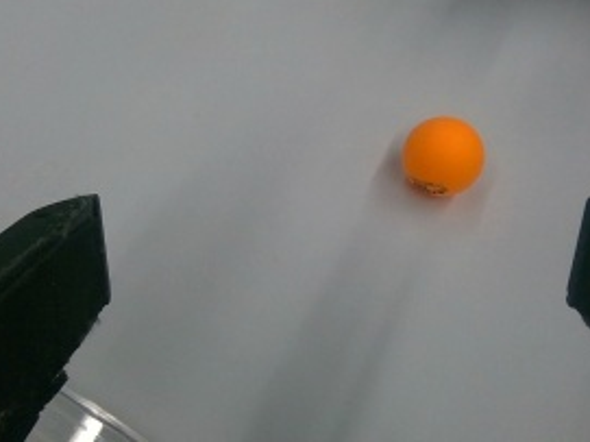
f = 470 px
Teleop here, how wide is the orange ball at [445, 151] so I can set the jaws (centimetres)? Looks like 4 cm.
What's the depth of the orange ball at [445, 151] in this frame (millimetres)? Looks like 226 mm.
